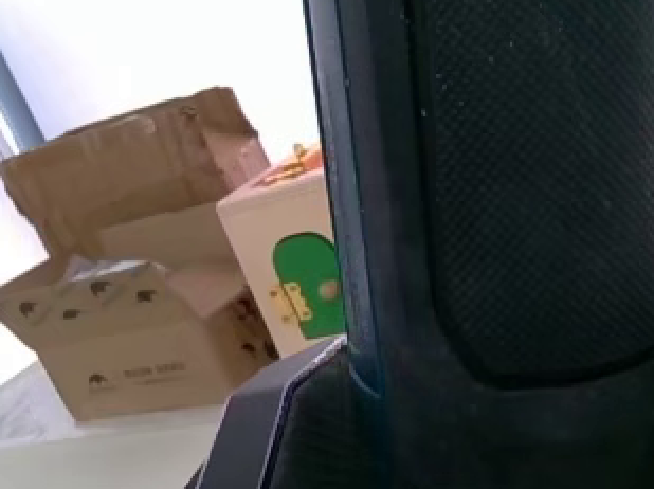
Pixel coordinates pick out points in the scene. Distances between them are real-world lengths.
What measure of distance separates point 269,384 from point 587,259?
0.114 feet

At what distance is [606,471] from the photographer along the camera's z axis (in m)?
0.075

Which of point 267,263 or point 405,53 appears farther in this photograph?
point 267,263

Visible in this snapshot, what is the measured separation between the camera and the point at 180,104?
66.7cm

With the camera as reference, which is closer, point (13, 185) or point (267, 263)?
point (267, 263)

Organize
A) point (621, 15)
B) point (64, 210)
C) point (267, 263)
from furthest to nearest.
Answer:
point (64, 210) → point (267, 263) → point (621, 15)

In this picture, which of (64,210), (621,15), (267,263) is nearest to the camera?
(621,15)

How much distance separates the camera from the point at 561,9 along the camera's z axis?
0.067 m

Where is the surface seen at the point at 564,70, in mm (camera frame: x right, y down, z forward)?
(20, -14, 68)

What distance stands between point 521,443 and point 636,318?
16mm

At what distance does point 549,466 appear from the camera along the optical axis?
0.246 ft

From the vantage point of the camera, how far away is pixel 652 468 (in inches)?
3.02

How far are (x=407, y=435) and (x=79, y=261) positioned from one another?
617mm

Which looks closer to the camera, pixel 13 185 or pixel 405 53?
pixel 405 53

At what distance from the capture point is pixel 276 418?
0.257 feet

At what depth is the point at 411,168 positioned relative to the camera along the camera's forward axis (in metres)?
0.071

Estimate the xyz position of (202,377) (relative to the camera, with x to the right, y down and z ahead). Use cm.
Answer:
(-8.1, 9.0, 56.9)

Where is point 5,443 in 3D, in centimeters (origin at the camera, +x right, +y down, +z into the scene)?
(-21.8, 13.7, 59.4)

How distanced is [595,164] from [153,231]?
0.593 m

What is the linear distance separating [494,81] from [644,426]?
0.036 meters

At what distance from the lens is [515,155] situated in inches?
2.72

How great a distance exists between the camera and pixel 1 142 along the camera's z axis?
1.169 meters
